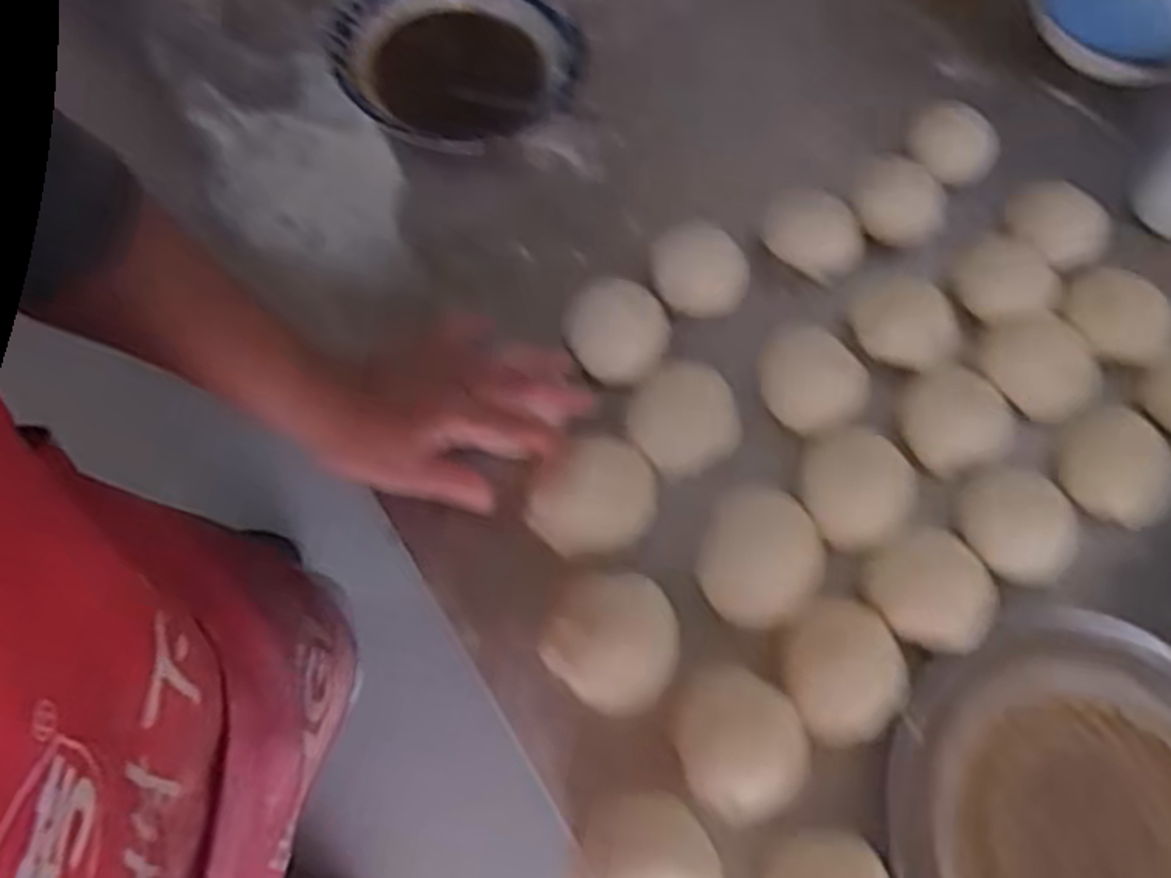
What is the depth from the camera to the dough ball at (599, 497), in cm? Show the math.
Edges: (525, 498), (658, 498)
Real size across the line of sight: about 7.9 cm
Size in the image = 658 - 525 = 133 px
Focal length: about 1000 px
Distance = focal length * real size / size in the image = 1000 * 7.9 / 133 = 59.4 cm
